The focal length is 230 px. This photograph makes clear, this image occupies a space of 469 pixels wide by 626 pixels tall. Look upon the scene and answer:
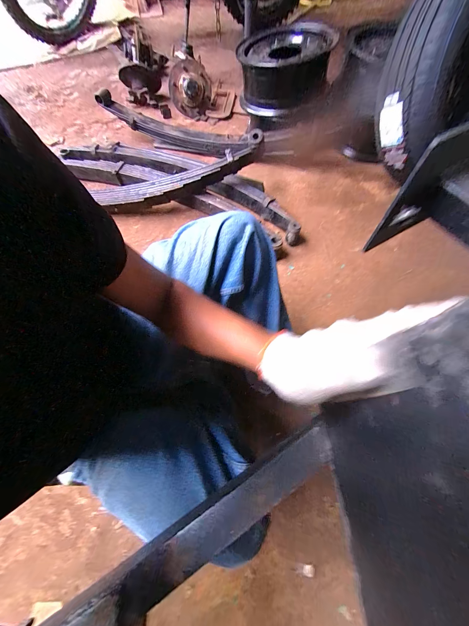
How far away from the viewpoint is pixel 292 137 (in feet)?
3.527

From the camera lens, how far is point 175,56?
4.530 ft

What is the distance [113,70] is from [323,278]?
2.058 metres

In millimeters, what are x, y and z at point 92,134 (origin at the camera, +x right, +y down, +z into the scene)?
(-818, -1024, 1337)

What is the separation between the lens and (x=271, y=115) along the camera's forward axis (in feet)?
3.412

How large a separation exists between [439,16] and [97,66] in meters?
2.042

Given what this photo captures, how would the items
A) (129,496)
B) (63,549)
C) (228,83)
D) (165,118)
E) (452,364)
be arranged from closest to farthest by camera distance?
(452,364) → (129,496) → (63,549) → (165,118) → (228,83)

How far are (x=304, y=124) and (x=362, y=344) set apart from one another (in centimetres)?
123.9

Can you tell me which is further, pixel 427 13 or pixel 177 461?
pixel 427 13

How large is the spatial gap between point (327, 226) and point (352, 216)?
12.5cm

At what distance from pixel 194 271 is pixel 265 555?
722 millimetres

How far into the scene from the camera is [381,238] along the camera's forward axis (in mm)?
385

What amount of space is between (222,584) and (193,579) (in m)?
0.073

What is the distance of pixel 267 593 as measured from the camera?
1.816 feet

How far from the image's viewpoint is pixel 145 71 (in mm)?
1334

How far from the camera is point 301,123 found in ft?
3.423

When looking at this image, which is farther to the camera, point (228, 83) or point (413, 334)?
point (228, 83)

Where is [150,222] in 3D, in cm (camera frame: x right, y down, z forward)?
(-38.1, -41.2, 105.5)

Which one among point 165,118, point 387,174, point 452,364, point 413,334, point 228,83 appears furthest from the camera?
point 228,83

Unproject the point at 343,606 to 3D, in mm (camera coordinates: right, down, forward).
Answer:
(251, 677, 537)

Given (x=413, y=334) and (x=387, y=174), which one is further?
(x=387, y=174)

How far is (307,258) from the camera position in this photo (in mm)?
941

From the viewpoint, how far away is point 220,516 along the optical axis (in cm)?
26.5
